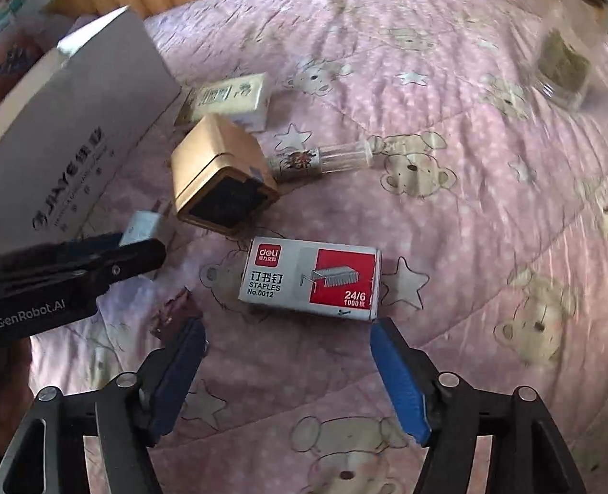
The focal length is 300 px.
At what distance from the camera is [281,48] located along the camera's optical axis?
274 mm

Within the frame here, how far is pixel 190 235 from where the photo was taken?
7.61 inches

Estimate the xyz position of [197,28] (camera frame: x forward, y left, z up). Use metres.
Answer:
(0.357, 0.167, 0.356)

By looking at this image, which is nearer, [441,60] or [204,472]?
[204,472]

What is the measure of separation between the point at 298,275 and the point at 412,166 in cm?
10.7

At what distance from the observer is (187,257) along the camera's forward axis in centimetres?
18.6

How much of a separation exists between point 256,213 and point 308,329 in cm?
7.7

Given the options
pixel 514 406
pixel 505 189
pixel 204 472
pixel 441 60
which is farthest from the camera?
pixel 441 60

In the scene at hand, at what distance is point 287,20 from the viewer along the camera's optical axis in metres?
0.31

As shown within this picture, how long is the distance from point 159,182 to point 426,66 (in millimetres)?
267

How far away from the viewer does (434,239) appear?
162 millimetres

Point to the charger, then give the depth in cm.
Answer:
[142, 228], 18.0 cm

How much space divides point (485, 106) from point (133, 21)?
12.74 inches

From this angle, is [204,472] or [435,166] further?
[435,166]

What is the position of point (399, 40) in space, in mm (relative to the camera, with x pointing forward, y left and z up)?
(250, -107, 222)

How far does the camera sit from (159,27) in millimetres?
414

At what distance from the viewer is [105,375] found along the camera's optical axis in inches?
6.31

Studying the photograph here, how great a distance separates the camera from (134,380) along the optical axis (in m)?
0.07
